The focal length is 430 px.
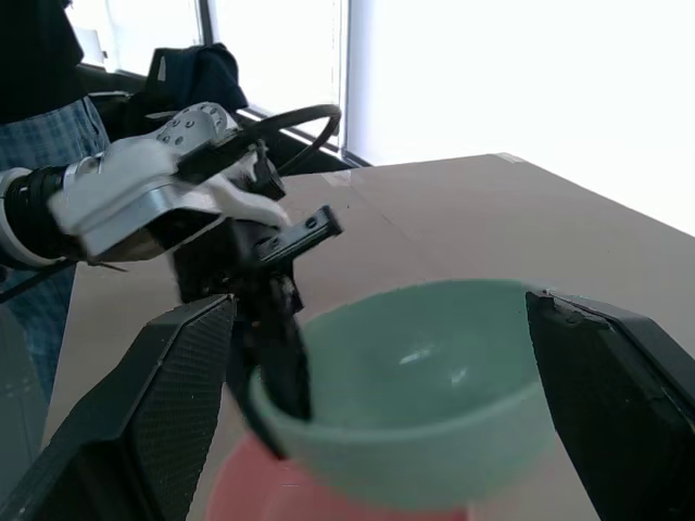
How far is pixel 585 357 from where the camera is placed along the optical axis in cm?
7.4

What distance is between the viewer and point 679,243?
1.847ft

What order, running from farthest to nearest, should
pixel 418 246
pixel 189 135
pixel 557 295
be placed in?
pixel 418 246 → pixel 189 135 → pixel 557 295

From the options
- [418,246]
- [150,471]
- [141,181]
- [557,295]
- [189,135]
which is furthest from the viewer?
[418,246]

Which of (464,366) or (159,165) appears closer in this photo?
(159,165)

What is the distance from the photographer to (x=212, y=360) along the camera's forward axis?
0.286ft

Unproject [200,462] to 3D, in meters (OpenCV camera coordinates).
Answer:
(-0.026, 0.038, 0.079)

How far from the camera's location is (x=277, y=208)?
225 mm

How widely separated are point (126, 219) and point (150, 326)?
0.303 feet

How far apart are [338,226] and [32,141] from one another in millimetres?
727

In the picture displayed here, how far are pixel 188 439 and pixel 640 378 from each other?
7.3 centimetres

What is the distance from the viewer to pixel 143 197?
0.493 feet

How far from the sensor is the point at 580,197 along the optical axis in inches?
27.08

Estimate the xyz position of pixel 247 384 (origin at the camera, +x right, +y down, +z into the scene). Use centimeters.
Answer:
(-4.2, 5.5, 19.0)

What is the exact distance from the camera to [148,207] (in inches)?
5.93

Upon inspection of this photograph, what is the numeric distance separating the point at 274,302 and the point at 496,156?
71.9 cm

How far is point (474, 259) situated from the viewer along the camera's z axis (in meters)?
0.51

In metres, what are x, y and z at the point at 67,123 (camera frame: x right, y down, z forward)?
(-0.475, -0.238, 0.734)

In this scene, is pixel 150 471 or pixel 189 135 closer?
pixel 150 471

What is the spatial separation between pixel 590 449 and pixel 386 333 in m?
0.18

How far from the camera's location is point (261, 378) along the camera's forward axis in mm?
190

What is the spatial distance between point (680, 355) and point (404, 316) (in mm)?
185

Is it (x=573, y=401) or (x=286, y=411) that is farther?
(x=286, y=411)
